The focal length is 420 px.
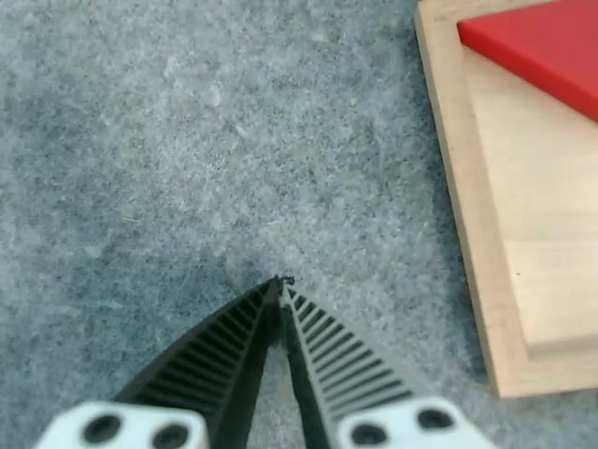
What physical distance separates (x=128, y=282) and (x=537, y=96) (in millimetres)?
143

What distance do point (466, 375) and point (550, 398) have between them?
0.079 ft

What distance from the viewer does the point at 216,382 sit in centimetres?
8.4

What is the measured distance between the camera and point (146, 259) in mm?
143

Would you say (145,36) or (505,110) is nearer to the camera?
(505,110)

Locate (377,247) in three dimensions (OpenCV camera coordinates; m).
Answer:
(0.025, 0.007, 0.133)

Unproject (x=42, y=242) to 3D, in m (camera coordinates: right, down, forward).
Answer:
(-0.089, 0.006, 0.148)

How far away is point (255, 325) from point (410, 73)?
0.093m

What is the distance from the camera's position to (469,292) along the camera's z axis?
0.128 m

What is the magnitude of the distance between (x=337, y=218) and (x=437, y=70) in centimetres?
5.4

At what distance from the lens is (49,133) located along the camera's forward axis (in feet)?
0.498

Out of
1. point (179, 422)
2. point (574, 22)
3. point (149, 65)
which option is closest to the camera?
point (179, 422)

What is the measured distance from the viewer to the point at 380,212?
0.134 metres

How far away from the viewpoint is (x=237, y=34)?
0.146 m

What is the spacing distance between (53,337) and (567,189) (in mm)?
171

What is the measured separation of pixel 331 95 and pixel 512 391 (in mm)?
103

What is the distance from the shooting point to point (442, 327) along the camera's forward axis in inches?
5.05

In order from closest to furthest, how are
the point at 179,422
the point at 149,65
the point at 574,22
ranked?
the point at 179,422 < the point at 574,22 < the point at 149,65

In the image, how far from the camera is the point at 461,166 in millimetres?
124

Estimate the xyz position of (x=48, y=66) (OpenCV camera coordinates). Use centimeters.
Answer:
(-9.1, -5.8, 15.5)

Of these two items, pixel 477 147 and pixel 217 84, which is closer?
pixel 477 147

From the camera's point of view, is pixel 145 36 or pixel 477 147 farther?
pixel 145 36

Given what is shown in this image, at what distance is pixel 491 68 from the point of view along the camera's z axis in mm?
131
